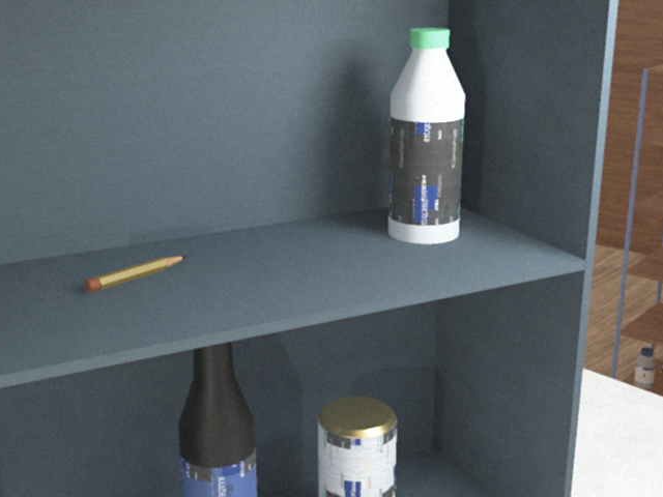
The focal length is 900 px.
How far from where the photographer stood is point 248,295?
2.026 feet

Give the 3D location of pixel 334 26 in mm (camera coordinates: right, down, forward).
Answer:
(2, -185, 749)

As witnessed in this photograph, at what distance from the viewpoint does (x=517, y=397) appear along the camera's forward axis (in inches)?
31.02

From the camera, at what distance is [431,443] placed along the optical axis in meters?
0.93

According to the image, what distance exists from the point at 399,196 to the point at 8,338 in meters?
0.32

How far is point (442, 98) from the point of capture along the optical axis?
27.08 inches

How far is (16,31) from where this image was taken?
2.094 ft

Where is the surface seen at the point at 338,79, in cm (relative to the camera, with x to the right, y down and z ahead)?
(0.6, -14.4, 76.5)

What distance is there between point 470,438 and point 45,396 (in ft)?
1.30

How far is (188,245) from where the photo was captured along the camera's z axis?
2.363ft

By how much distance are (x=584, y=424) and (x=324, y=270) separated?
471 mm

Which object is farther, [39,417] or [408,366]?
[408,366]

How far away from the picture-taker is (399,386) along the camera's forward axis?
892 mm

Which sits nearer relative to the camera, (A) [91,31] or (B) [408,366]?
(A) [91,31]

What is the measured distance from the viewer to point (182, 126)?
71.5 centimetres

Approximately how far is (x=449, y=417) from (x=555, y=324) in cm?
21.1

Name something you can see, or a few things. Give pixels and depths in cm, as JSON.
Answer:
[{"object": "bottle", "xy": [426, 144], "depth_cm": 69.7}, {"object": "pencil", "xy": [130, 273], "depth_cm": 64.1}]
